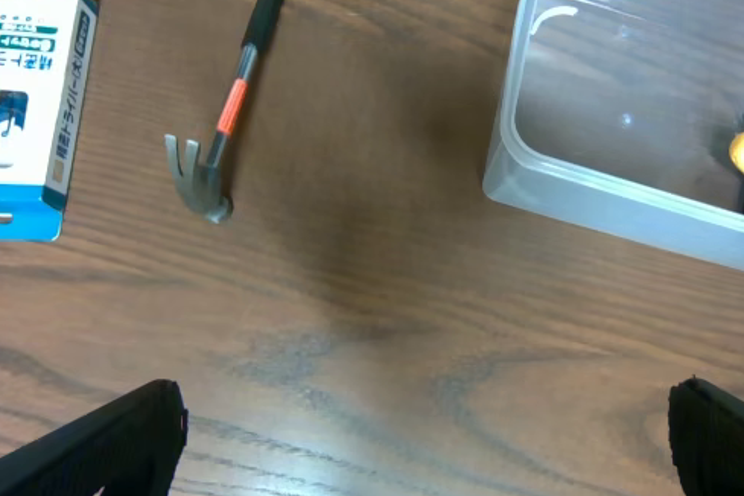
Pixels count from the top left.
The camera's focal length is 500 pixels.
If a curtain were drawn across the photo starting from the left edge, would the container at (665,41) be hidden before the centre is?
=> no
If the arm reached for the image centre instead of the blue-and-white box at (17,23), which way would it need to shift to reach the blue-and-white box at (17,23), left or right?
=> left
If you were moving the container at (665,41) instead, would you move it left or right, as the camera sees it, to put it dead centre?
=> left
